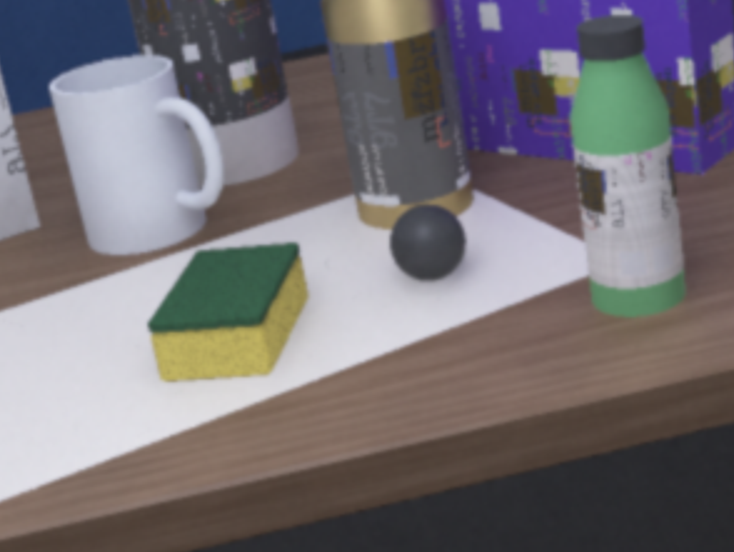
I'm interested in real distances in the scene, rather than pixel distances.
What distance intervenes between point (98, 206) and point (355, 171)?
15.1 cm

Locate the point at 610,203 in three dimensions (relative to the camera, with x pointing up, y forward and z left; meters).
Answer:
(0.033, 0.713, -0.112)

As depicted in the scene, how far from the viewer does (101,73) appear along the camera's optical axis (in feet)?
3.085

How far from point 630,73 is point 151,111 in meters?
0.310

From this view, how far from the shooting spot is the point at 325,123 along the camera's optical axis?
42.73 inches

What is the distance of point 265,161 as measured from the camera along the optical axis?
39.48 inches

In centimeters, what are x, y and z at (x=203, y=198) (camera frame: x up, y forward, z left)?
(4.4, 89.9, 9.3)

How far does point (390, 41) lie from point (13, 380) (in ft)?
0.863

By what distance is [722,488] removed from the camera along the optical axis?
1.957 metres

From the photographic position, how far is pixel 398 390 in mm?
706

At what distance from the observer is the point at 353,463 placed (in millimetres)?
663

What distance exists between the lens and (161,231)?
35.96 inches

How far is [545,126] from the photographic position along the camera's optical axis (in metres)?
0.941

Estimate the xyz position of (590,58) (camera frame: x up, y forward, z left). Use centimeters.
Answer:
(9.8, 69.6, -10.1)

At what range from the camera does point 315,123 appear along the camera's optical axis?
1089 mm

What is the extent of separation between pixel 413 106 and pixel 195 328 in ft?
0.643
